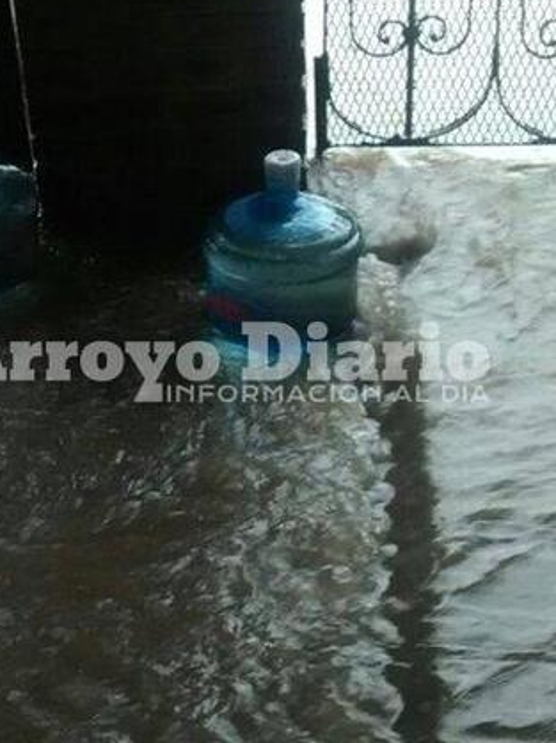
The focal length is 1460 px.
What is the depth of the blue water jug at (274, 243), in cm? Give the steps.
Opposite edges: (290, 150), (290, 326)
True span ≈ 26.4 cm
Span in the image = 326 − 150 = 176 px
Distance = focal length × true span / span in the image = 1460 × 26.4 / 176 = 219.0 cm
